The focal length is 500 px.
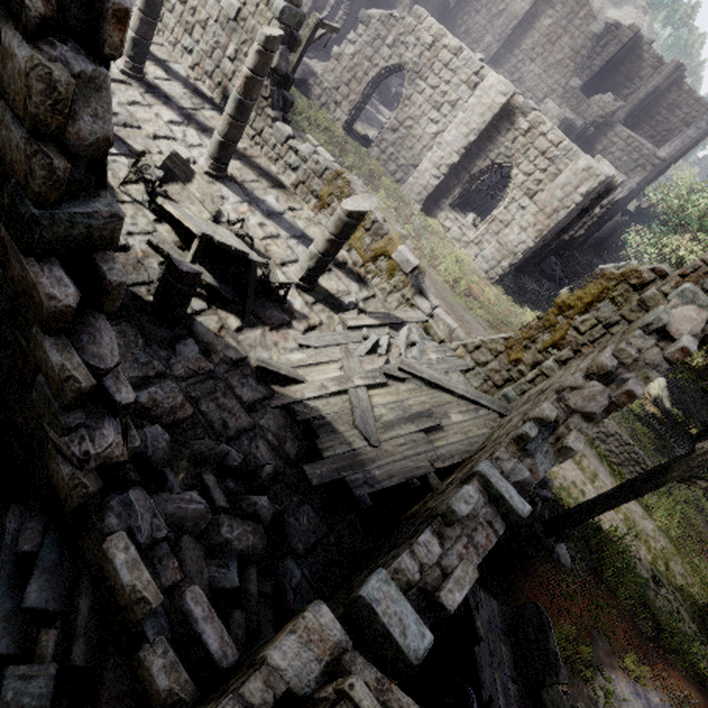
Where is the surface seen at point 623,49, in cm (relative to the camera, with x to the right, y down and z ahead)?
(2088, -2397, 4388)

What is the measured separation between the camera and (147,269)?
28.1 feet

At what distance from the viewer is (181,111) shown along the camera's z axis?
13.0m

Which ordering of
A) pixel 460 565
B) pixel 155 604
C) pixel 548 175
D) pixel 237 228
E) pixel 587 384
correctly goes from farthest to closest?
1. pixel 548 175
2. pixel 237 228
3. pixel 587 384
4. pixel 460 565
5. pixel 155 604

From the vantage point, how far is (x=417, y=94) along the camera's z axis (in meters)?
23.6

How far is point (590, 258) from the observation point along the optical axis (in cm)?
5010

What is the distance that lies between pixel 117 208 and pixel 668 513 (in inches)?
781

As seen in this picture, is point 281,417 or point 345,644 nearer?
point 345,644

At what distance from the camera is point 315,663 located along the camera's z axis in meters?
3.53

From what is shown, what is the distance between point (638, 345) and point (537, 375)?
2.72 metres

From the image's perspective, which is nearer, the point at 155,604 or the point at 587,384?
the point at 155,604

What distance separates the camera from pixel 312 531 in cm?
719

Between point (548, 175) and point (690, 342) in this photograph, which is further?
point (548, 175)

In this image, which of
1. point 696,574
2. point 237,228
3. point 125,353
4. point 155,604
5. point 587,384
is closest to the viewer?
point 155,604

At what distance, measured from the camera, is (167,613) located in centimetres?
402

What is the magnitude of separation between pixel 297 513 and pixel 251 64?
894 cm

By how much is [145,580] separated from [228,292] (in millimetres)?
6296

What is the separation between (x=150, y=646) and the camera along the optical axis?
371 cm

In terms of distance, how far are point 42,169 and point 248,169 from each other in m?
10.9

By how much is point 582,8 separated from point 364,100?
21.6 meters

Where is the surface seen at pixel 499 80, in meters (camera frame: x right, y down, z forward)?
(5.65, -10.89, 21.51)

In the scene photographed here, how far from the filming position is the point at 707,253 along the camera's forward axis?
9.27m

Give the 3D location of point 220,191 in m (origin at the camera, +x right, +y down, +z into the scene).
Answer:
(-3.21, -3.82, 11.72)
